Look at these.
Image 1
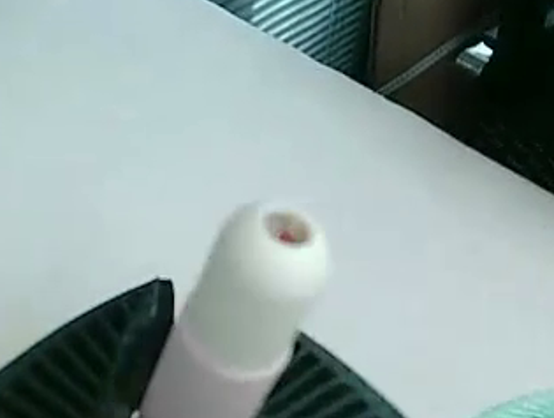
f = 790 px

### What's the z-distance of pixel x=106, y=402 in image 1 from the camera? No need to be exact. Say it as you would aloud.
One hundred three millimetres.

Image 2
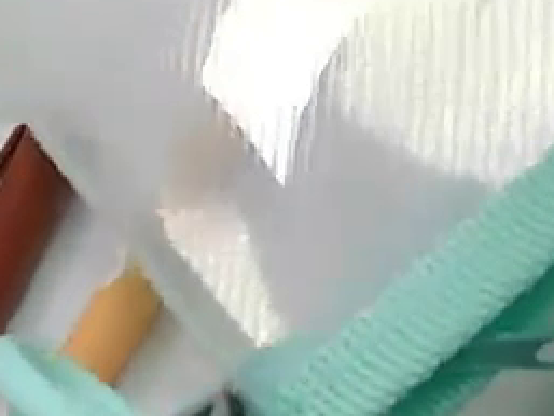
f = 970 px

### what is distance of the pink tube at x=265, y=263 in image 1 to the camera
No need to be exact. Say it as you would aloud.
One hundred six millimetres.

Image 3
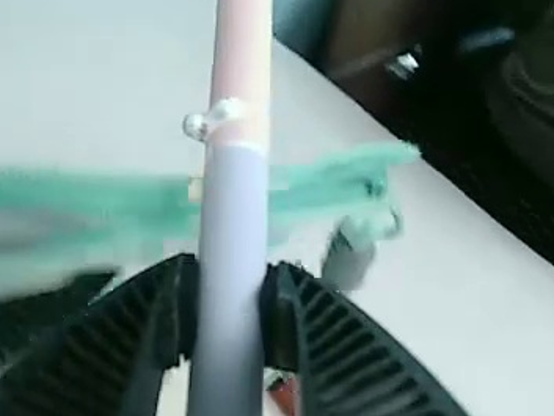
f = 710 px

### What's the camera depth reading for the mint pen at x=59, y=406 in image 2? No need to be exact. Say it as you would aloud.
One hundred fifty-one millimetres.

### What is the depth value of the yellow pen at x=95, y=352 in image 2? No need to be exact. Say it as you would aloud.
One hundred eighty-three millimetres.

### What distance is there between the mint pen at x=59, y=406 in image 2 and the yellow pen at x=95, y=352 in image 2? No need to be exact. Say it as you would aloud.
Thirty-two millimetres.

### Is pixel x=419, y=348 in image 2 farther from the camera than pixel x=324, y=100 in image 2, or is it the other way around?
Pixel x=324, y=100 in image 2.

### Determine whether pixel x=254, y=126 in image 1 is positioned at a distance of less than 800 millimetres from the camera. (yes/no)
Yes.

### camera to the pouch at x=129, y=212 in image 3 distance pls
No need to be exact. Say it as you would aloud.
One hundred seventy-three millimetres.

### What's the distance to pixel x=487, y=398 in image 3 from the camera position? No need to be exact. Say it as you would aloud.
Four hundred sixty-four millimetres.

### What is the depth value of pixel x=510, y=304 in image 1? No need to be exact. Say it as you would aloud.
Four hundred fifty-one millimetres.

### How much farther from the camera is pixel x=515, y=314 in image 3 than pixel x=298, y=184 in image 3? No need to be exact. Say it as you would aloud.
Three hundred twenty-three millimetres.

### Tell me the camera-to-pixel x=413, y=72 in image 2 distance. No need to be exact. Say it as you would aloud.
One hundred sixty-six millimetres.

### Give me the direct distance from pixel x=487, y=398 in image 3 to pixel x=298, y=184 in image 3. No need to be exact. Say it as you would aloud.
Three hundred twenty-seven millimetres.

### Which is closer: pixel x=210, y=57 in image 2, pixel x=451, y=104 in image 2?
Pixel x=451, y=104 in image 2.

